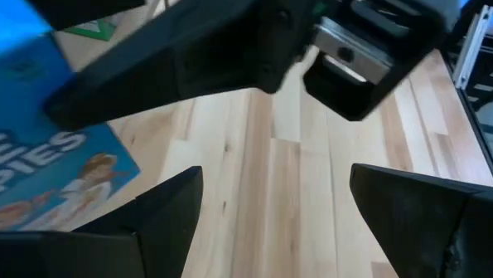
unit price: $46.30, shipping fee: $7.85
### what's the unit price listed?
the unit price is $46.30.

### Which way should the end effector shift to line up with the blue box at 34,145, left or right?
Left

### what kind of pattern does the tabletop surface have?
it has a wood grain look made of long strips in lighter and darker tones.

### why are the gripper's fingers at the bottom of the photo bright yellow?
they aren't yellow, they're black.

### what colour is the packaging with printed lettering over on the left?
it's mostly bright blue.

